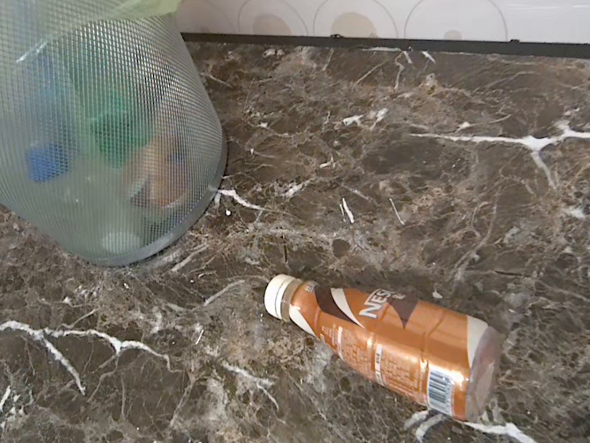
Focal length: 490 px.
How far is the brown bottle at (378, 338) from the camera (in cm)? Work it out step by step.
True span: about 5.3 cm
Edge pixels: (366, 375), (395, 293)
Span in the image = sqrt((395 - 366)^2 + (375 - 293)^2) = 87 px
Distance = focal length * true span / span in the image = 490 * 5.3 / 87 = 29.9 cm
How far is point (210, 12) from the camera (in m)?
0.664
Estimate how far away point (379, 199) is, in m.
0.430
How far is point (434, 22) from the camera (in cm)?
52.6
